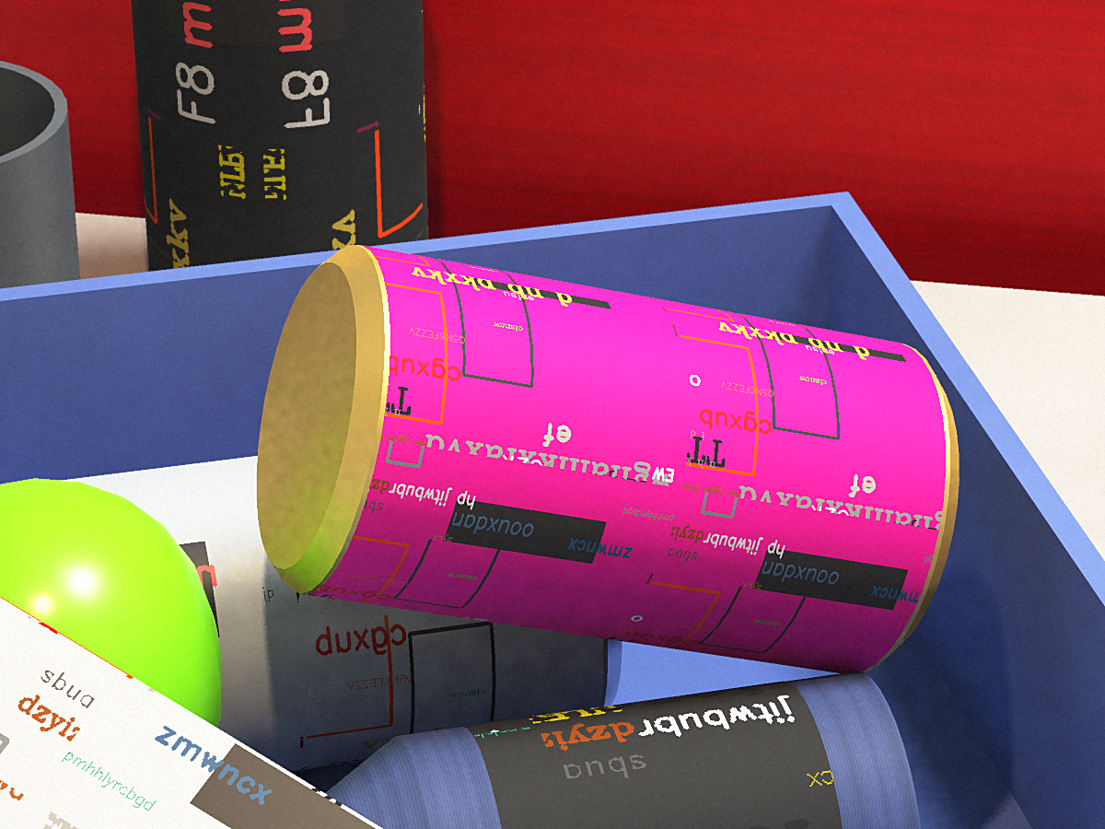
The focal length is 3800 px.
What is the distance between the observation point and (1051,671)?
759 millimetres

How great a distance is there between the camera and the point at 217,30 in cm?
91.2

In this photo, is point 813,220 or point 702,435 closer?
point 702,435

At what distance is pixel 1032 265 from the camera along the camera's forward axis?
1.027 m

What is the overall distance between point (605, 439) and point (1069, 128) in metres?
0.345

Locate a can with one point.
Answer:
[603, 464]

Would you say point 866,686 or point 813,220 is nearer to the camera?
point 866,686

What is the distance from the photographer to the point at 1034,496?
758mm

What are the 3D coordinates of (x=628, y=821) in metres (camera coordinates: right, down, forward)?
(0.014, 0.075, 0.700)

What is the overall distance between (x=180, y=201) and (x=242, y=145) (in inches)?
1.07

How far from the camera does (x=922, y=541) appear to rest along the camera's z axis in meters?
0.718

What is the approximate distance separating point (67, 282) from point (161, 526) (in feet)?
0.460

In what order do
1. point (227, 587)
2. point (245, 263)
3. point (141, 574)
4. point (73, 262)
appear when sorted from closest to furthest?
1. point (141, 574)
2. point (227, 587)
3. point (245, 263)
4. point (73, 262)

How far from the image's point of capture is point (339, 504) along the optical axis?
685mm

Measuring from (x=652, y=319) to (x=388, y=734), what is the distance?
0.118 metres

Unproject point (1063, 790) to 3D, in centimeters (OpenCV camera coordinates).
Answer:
(10.2, 7.5, 76.1)

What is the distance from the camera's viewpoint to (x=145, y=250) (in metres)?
1.019

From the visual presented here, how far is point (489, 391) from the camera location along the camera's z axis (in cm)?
68.8
